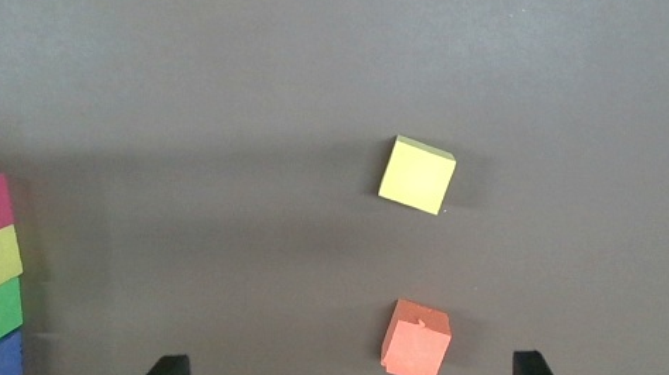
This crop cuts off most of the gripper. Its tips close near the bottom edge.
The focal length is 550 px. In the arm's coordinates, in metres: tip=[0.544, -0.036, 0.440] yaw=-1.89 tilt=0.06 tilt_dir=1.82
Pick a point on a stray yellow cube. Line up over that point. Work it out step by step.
Stray yellow cube: at (419, 169)
Going straight down, the gripper lands at: (394, 164)
Gap right in the image ≈ 0.025 m
Gap up in the image ≈ -0.005 m
Image right, in the arm's axes = (cos(yaw), sin(yaw)) = (cos(-1.89), sin(-1.89)) = (-0.314, -0.949)
Image up, in the arm's axes = (-sin(yaw), cos(yaw)) = (0.949, -0.314)
Move = gap right × image right + gap up × image up = 0.025 × (-0.314, -0.949) + (-0.005) × (0.949, -0.314) = (-0.013, -0.022) m
Goal = tip + move = (0.544, -0.036) + (-0.013, -0.022) = (0.531, -0.058) m
Distance to move = √((-0.013)² + (-0.022)²) = 0.026 m
Lined up before moving (within 0.02 m)? 0.026 ≥ 0.02, so no
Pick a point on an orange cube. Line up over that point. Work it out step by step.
Orange cube: at (419, 334)
Going straight down, the gripper lands at: (394, 164)
Gap right in the image ≈ 0.024 m
Gap up in the image ≈ -0.181 m
Image right, in the arm's axes = (cos(yaw), sin(yaw)) = (cos(-1.89), sin(-1.89)) = (-0.314, -0.949)
Image up, in the arm's axes = (-sin(yaw), cos(yaw)) = (0.949, -0.314)
Move = gap right × image right + gap up × image up = 0.024 × (-0.314, -0.949) + (-0.181) × (0.949, -0.314) = (-0.179, 0.034) m
Goal = tip + move = (0.544, -0.036) + (-0.179, 0.034) = (0.365, -0.002) m
Distance to move = √((-0.179)² + 0.034²) = 0.182 m
Lined up before moving (within 0.02 m)? 0.182 ≥ 0.02, so no
